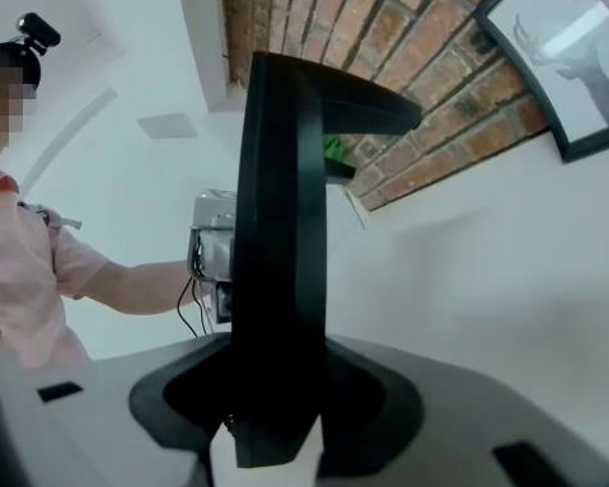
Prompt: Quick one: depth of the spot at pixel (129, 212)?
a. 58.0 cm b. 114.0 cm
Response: a

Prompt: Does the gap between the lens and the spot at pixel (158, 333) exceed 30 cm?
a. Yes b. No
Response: a

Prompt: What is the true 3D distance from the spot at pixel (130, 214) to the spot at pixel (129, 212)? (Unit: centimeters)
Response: 0.9 cm.

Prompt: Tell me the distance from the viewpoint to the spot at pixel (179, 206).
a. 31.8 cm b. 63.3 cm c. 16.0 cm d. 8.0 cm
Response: b

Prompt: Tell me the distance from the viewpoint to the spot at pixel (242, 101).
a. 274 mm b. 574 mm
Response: b

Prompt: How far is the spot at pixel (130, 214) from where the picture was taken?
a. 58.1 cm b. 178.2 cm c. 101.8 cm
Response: a

